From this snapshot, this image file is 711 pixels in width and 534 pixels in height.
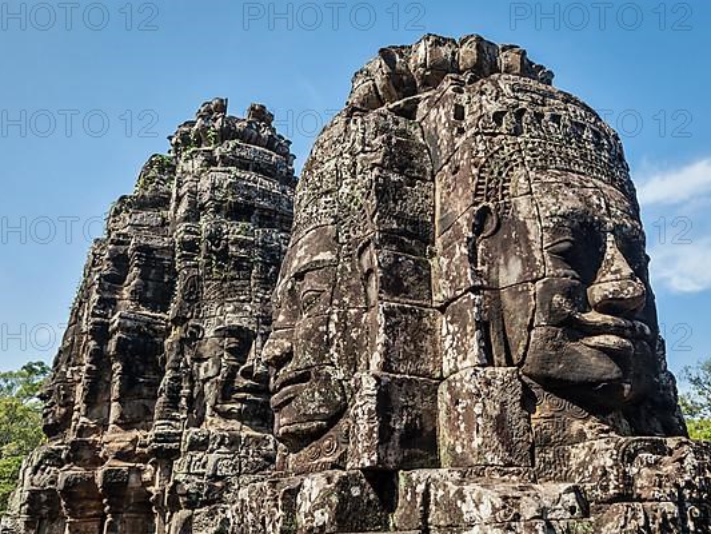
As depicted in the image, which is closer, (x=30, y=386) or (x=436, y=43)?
(x=436, y=43)

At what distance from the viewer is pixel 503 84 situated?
585 centimetres

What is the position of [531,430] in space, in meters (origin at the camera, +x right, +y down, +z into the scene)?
(1.08, 1.00, 4.77)

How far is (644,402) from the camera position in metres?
5.21

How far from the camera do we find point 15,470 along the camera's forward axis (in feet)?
97.8

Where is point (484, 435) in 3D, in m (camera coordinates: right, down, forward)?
(0.78, 1.02, 4.73)

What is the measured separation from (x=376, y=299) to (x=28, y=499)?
449 inches

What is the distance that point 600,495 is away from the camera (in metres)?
4.41

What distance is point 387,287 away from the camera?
5.43 m

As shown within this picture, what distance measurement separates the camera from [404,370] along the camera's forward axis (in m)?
5.22

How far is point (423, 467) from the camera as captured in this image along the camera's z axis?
4995mm

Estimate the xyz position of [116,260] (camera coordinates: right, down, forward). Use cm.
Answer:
(-455, -11, 1506)

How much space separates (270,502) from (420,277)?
1.85 metres

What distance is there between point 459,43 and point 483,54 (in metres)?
0.26

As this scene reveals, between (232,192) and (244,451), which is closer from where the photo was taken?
(244,451)

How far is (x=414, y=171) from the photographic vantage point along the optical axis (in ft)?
19.7

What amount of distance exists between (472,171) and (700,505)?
2536 millimetres

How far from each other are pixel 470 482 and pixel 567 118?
2.80 m

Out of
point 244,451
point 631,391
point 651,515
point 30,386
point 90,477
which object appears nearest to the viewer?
point 651,515

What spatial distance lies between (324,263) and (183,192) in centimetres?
886

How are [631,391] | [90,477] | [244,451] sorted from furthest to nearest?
[90,477] > [244,451] > [631,391]

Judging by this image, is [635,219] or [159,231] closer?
[635,219]

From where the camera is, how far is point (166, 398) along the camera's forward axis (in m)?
12.3
